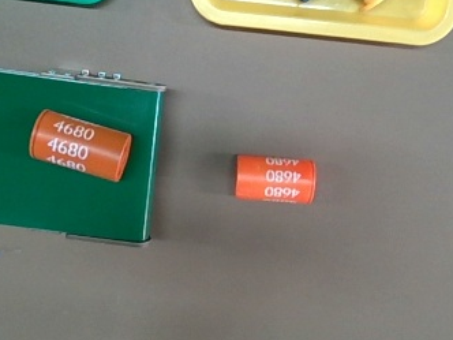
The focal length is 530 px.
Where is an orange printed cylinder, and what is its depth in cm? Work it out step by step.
Pixel: (71, 142)
Endpoints: (33, 131), (126, 159)
Size in pixels = sqrt((126 - 33)^2 + (159 - 131)^2) = 97 px
Actual size: about 8.8 cm
Distance from the camera = focal length * actual size / size in pixels = 530 * 8.8 / 97 = 48.1 cm
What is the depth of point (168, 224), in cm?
59.5
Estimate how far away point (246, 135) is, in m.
0.569
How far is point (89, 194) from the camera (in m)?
0.513
